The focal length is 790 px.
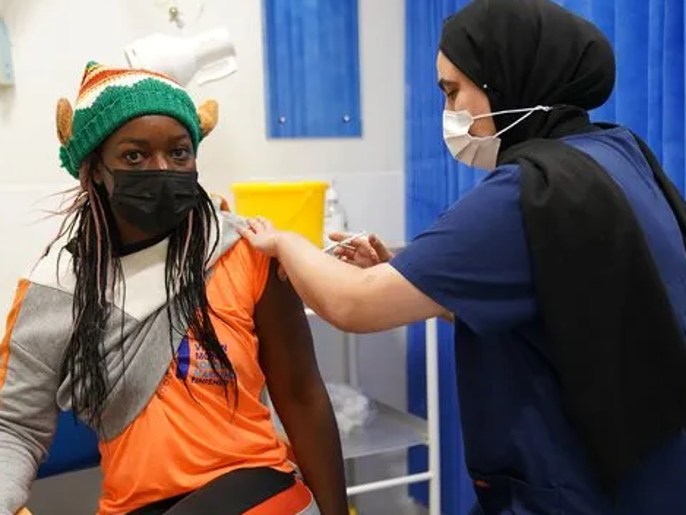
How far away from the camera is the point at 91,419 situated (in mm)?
1317

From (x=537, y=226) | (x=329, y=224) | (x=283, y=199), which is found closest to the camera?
(x=537, y=226)

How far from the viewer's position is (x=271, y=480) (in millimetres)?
1277

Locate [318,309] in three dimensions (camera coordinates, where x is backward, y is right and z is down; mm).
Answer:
(-1122, -36, 74)

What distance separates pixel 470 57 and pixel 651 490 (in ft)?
2.08

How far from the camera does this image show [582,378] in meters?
0.96

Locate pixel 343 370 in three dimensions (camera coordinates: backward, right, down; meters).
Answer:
(-2.50, 0.00, 0.36)

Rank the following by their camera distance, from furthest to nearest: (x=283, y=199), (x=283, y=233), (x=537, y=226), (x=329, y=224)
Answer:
(x=329, y=224)
(x=283, y=199)
(x=283, y=233)
(x=537, y=226)

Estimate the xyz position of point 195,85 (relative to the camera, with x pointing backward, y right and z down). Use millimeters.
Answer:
(-2176, -407, -473)

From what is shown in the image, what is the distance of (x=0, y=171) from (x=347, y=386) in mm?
1135

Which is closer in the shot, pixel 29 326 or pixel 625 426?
pixel 625 426

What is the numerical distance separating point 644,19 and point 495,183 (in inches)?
32.3

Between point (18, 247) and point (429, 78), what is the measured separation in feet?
4.12

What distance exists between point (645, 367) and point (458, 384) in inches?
10.2

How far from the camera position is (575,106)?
113 cm

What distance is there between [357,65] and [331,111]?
0.17 meters

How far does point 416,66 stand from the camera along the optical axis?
7.96 ft

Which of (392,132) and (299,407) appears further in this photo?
(392,132)

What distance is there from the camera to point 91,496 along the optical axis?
2.18 metres

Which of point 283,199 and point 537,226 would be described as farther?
point 283,199

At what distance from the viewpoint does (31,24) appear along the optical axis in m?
2.03

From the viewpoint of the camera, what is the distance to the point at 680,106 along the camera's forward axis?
1.55 meters

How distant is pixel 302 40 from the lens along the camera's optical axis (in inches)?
92.2
